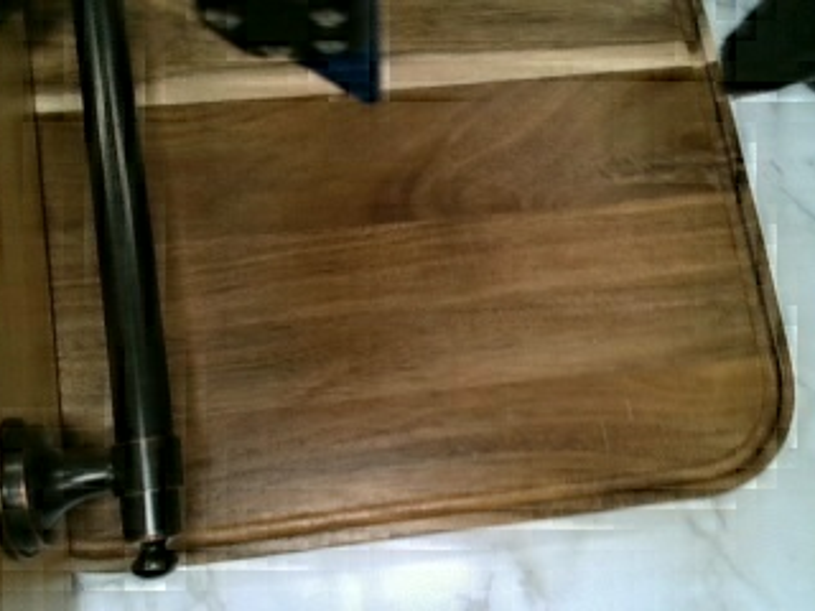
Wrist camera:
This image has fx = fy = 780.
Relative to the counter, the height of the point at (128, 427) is 8 cm.
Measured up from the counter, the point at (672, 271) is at 0 cm.
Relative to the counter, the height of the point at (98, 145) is 7 cm.
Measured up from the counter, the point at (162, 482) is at 8 cm.
